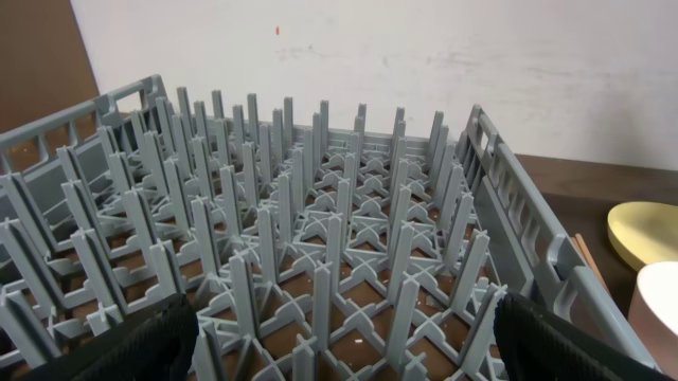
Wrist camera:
Let me know the depth of the surface at (324, 41). I need it in meters.
0.546
From the camera, how far is the surface at (399, 311) in meters?
0.220
camera distance: the surface at (545, 284) less than the surface at (580, 48)?
Yes.
farther from camera: the surface at (319, 150) or the surface at (476, 194)?
surface at (319, 150)
In this picture, how far from the camera is the surface at (613, 158) in meters?
0.577
